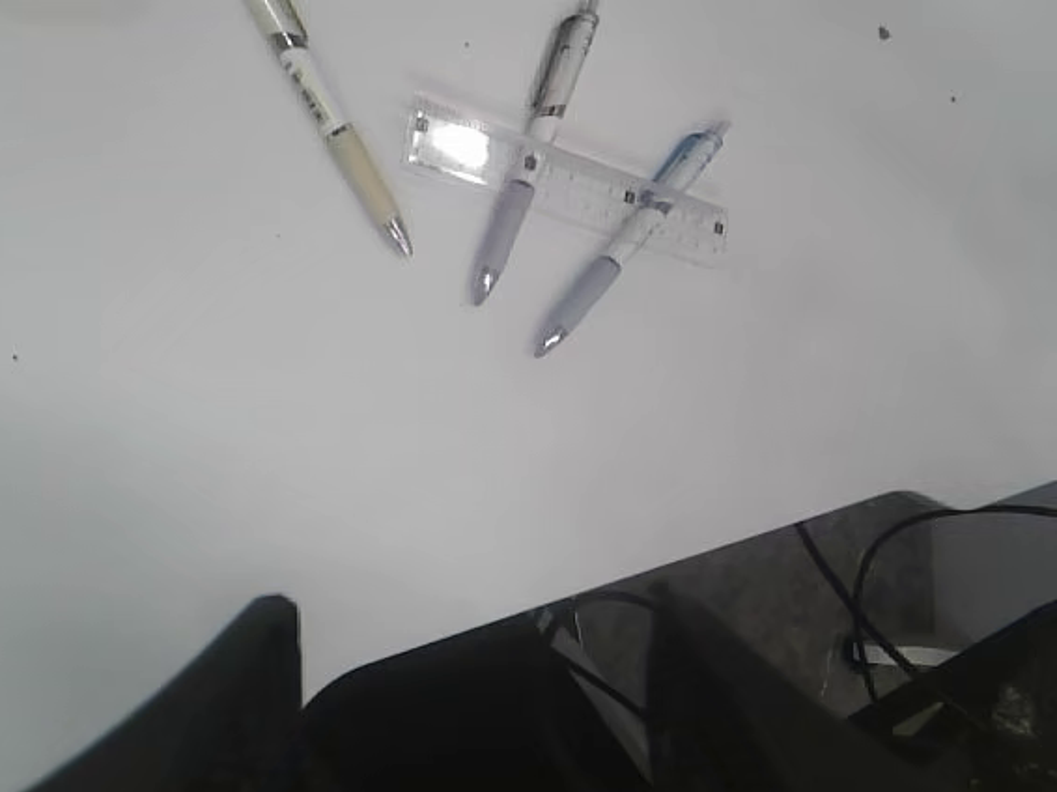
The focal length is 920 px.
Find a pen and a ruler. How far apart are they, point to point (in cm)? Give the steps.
Pen: at (295, 56), depth ≈ 35.2 cm
Ruler: at (456, 148), depth ≈ 38.7 cm
Gap in the image plane ≈ 6.6 cm
Depth gap = 38.7 - 35.2 = 3.5 cm
Distance = sqrt(gap in the image plane^2 + depth gap^2) = sqrt(6.6^2 + 3.5^2) = 7.5 cm
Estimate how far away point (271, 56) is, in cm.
35.7
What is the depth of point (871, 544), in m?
1.420
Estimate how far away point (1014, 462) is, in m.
0.524
